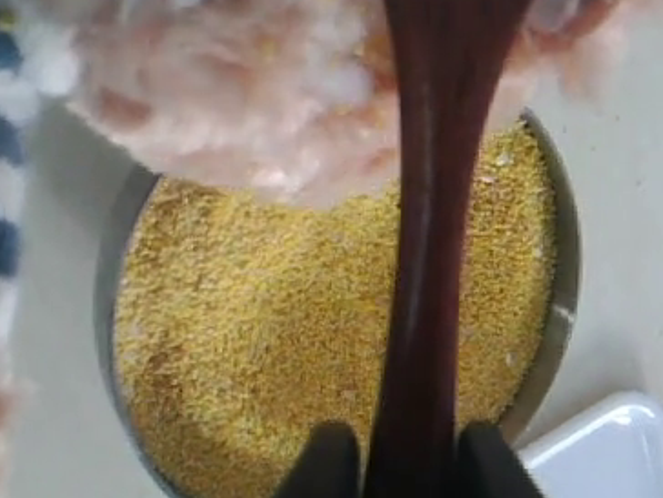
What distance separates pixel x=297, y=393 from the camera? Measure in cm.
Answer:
Its depth is about 27.2 cm.
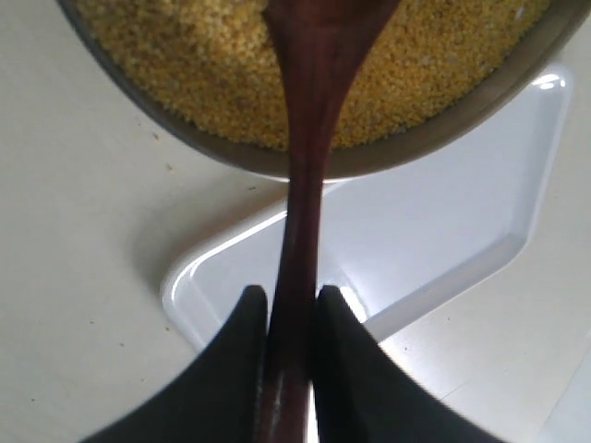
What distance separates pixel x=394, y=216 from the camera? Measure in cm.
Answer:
Its depth is about 28.3 cm.
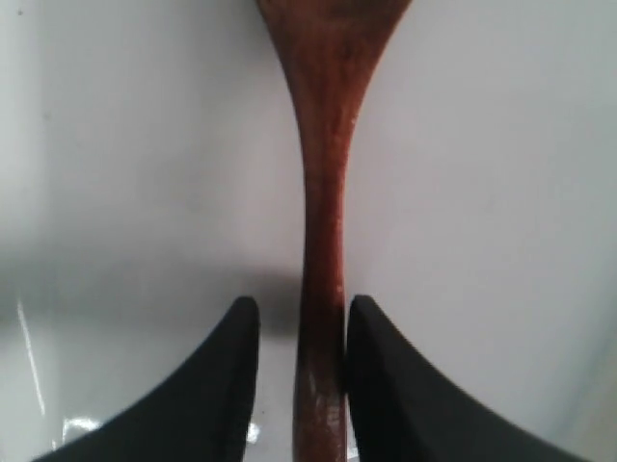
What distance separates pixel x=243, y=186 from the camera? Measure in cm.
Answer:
Its depth is about 11.7 cm.
